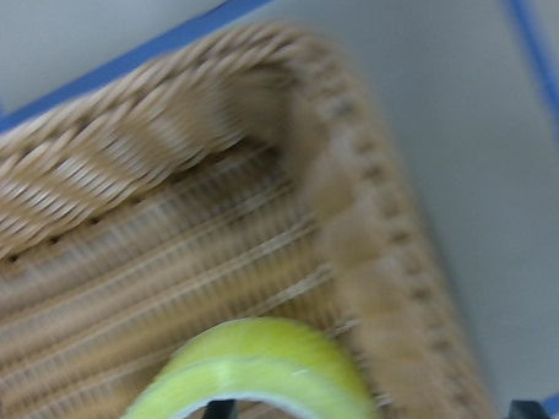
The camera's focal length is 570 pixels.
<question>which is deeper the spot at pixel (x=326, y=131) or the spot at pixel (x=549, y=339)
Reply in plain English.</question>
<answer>Farther: the spot at pixel (x=549, y=339)</answer>
